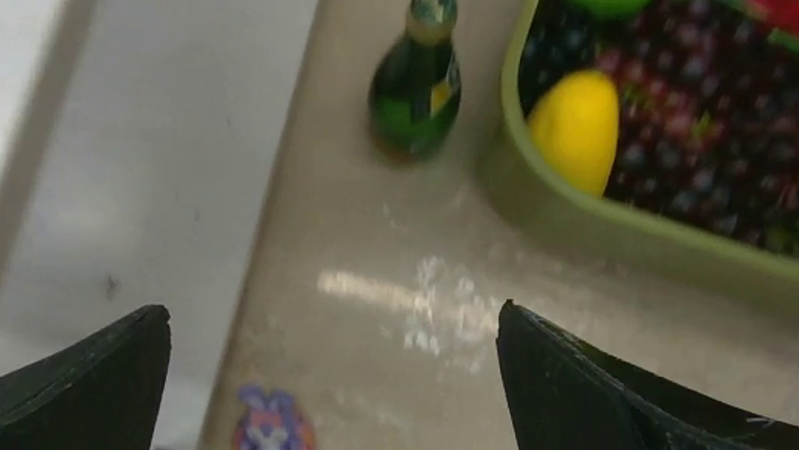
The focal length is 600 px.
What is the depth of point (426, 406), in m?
0.464
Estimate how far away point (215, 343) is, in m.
0.414
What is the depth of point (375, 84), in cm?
41.3
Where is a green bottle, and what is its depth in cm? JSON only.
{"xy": [413, 92], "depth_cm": 38.3}
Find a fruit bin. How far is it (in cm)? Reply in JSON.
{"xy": [737, 266], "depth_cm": 33.2}
